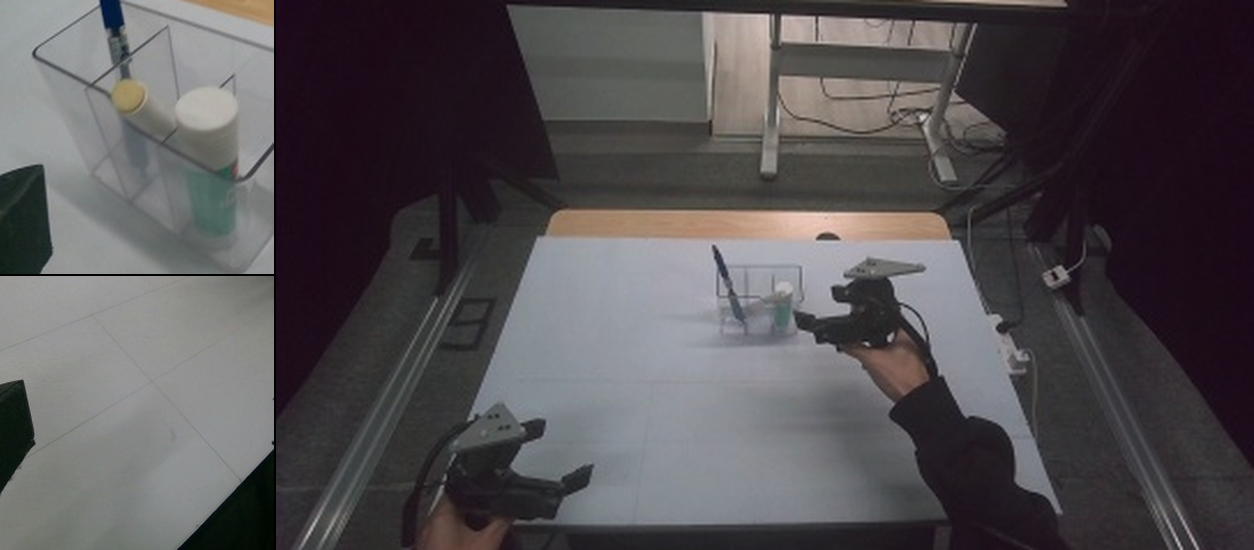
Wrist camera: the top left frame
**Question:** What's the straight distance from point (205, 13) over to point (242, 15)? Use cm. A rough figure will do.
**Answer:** 5 cm

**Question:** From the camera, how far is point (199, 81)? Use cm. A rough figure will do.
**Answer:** 21 cm

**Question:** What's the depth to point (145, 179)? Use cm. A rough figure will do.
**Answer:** 20 cm

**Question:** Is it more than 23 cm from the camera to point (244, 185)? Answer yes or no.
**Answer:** No

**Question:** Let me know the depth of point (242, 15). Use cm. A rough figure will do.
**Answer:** 41 cm

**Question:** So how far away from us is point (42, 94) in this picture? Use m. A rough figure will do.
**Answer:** 0.35 m

